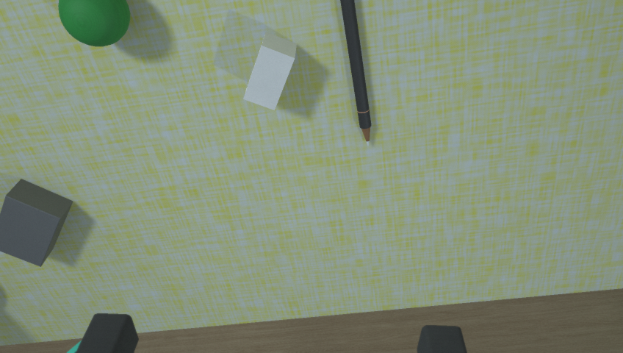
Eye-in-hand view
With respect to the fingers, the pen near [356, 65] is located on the right.
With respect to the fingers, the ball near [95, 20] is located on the left.
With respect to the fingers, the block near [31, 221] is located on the left.
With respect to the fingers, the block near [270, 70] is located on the left.
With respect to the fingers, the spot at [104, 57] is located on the left.
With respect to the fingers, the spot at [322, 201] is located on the right.
